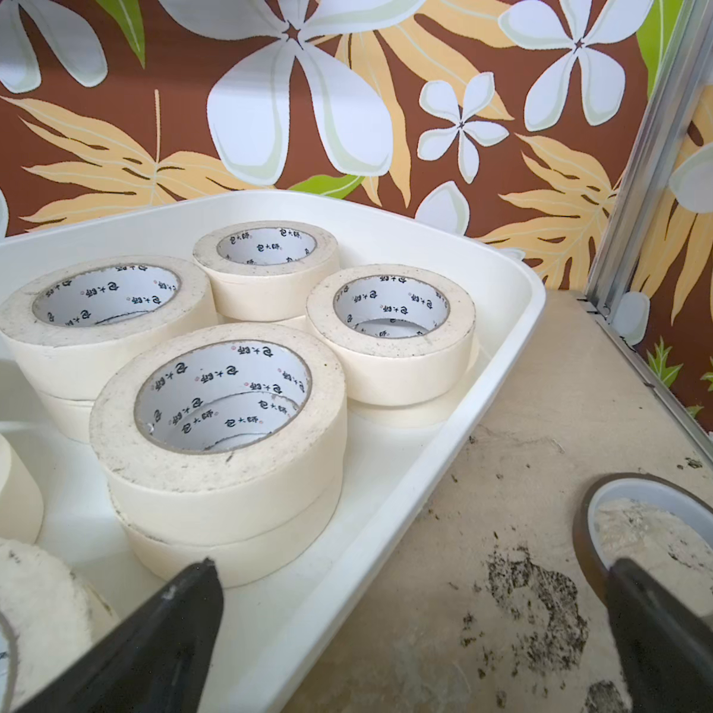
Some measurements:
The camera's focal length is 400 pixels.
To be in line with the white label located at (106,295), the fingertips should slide 217 mm left.
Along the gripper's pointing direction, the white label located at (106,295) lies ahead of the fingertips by 209 mm.
